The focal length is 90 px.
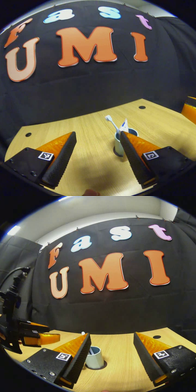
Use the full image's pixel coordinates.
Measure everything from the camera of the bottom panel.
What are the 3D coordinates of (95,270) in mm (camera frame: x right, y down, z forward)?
(-26, -208, 649)

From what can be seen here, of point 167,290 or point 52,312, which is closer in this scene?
point 167,290

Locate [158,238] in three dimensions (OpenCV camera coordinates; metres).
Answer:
(0.459, -0.530, 0.440)

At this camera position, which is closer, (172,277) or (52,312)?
(172,277)

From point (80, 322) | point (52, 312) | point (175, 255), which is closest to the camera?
point (175, 255)

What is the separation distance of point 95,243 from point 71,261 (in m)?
0.29

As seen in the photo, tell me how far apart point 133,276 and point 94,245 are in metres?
0.48

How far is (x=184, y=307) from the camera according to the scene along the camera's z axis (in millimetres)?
370

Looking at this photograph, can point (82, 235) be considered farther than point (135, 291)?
Yes

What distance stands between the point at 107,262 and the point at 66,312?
1.969 ft

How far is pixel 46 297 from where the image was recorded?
34.50 inches

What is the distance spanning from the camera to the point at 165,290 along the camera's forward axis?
1.453 feet

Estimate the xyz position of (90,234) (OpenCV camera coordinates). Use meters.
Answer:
(-0.102, -0.698, 0.704)

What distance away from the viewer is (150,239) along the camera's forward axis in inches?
18.57

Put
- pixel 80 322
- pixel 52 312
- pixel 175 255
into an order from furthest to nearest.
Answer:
pixel 52 312 → pixel 80 322 → pixel 175 255

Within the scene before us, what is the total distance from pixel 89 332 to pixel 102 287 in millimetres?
430

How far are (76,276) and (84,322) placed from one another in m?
0.44

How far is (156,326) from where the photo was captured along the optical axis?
0.47 meters

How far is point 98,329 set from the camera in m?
0.63

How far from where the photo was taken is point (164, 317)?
1.448 ft

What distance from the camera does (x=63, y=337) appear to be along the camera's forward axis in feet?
1.91

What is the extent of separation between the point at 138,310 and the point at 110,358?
0.38m

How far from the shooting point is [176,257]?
385 mm
